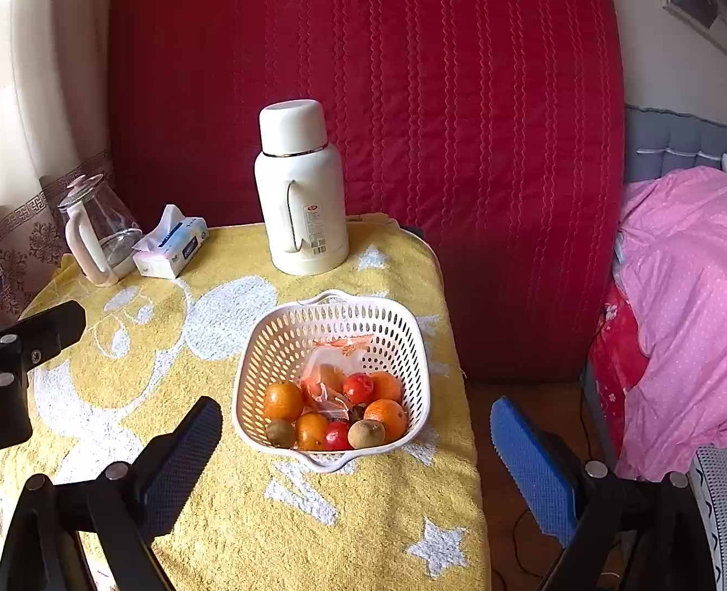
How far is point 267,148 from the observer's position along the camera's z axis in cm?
39.9

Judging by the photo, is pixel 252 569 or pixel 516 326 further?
pixel 516 326

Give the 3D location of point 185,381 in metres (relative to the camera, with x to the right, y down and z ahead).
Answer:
(-0.214, 0.103, 0.354)

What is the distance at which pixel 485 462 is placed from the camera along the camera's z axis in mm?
914

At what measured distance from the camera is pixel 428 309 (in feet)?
1.461

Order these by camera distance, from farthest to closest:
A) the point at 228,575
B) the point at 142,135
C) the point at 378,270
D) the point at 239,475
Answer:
the point at 142,135
the point at 378,270
the point at 239,475
the point at 228,575

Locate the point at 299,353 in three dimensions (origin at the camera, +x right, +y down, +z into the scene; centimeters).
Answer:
(-7.2, 6.5, 36.8)

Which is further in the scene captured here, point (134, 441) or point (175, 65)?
point (175, 65)

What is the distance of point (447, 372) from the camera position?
0.368 m

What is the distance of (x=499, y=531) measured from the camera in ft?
2.409

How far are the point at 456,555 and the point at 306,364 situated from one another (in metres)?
0.229

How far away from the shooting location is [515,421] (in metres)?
0.092

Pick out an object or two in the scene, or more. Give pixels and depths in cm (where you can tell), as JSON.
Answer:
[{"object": "yellow towel", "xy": [259, 527], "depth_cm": 23.4}, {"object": "red quilted cover", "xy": [411, 84], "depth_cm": 78.4}, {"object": "pink dotted quilt", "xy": [707, 297]}]

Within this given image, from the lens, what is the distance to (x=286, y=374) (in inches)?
13.90

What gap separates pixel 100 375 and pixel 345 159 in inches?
31.37

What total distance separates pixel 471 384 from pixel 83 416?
1.138m

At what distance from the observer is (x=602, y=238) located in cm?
87.3

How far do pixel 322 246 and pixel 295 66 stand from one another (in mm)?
664
